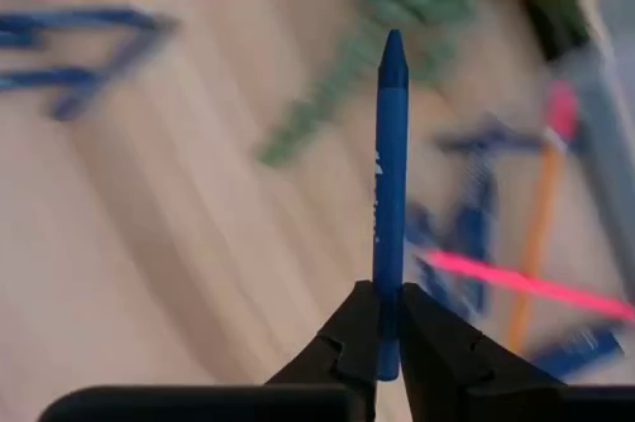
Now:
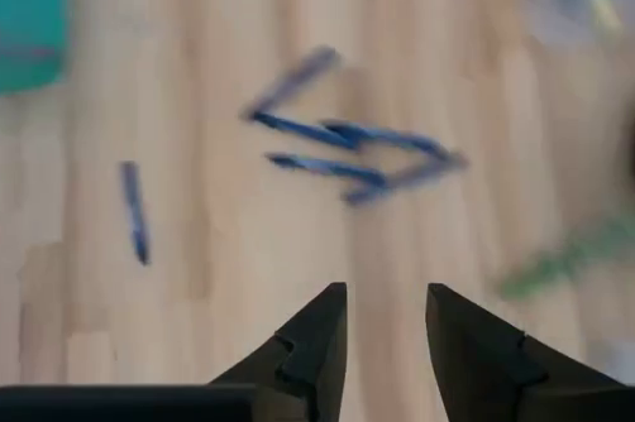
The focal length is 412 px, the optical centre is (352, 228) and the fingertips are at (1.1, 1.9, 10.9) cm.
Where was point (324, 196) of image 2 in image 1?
[22, 116]
